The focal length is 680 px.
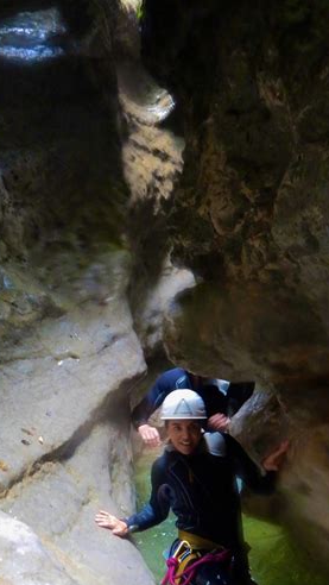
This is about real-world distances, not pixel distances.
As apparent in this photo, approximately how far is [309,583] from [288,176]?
12.2 feet

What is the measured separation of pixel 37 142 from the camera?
19.5 feet

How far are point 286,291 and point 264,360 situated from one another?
55cm

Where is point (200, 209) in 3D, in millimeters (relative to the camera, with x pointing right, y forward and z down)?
(199, 3833, -456)

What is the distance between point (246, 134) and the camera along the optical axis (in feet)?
10.8

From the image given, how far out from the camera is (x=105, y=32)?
21.8 feet

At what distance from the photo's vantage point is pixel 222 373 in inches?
171

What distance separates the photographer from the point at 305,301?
351cm

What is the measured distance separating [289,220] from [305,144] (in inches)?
11.6

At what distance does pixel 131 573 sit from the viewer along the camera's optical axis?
3364 millimetres

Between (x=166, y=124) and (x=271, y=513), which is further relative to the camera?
(x=166, y=124)

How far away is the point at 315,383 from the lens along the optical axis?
4015mm

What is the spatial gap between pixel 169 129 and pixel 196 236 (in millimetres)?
3681

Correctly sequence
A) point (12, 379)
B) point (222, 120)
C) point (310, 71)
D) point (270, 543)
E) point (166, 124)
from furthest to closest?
point (166, 124), point (270, 543), point (12, 379), point (222, 120), point (310, 71)

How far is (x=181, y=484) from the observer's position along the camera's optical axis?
3635 millimetres

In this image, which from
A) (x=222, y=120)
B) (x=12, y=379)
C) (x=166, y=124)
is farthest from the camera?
(x=166, y=124)

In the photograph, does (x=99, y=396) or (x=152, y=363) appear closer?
(x=99, y=396)

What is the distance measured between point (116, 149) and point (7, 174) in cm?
146

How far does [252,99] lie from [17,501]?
230cm

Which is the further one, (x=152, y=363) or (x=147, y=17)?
(x=152, y=363)

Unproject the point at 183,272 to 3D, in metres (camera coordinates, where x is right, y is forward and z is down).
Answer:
(0.21, 7.48, -0.21)

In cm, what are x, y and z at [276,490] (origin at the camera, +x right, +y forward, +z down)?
(76, 454, 135)

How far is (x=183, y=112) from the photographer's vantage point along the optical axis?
4012 millimetres
